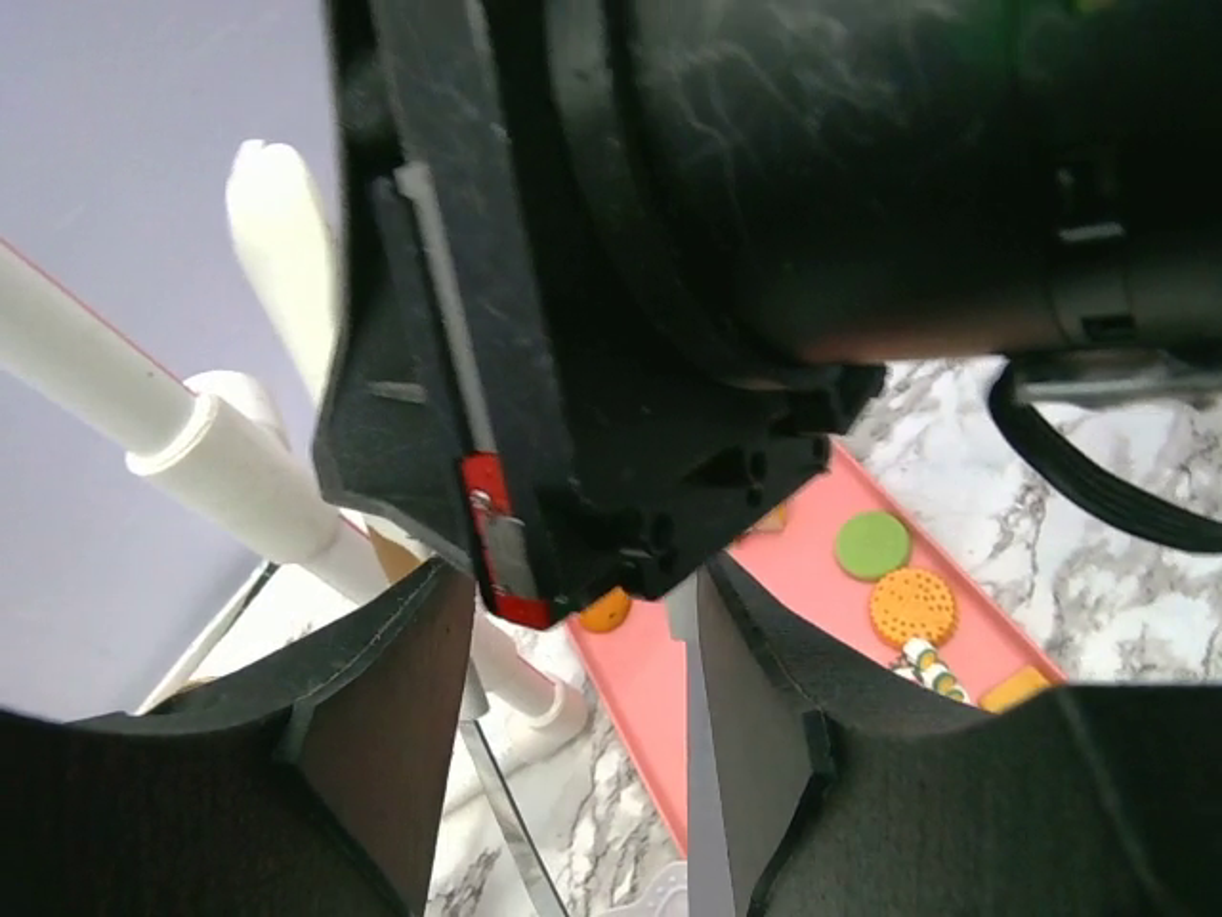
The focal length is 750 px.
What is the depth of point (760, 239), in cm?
6.2
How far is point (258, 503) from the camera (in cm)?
24.2
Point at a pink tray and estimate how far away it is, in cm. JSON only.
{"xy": [634, 663], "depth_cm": 48.2}
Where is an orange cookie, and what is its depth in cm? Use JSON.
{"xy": [913, 606], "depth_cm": 42.7}
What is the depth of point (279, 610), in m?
0.623
